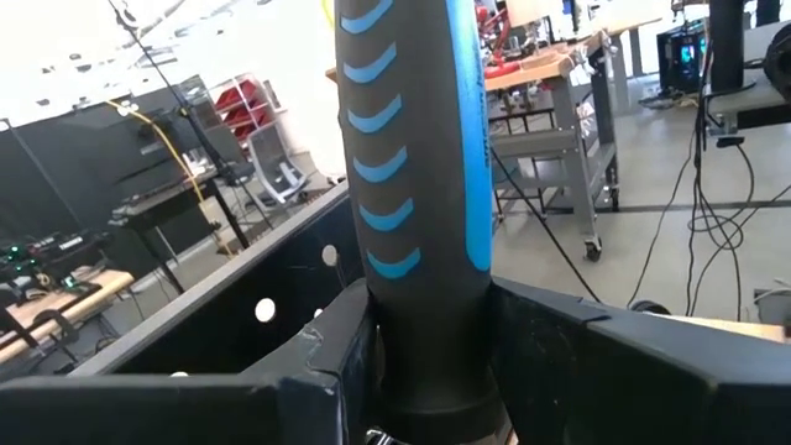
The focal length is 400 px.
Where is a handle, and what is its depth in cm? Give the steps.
Location: (414, 186)
Endpoints: (356, 226), (491, 215)
Apparent size = √((491 - 356)² + (226 - 215)²) = 135 px
Physical size ≈ 3.0 cm
Distance = focal length × physical size / apparent size = 400 × 3.0 / 135 = 8.9 cm
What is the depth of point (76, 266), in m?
2.057
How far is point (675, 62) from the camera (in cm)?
346.9
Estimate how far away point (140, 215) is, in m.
2.209
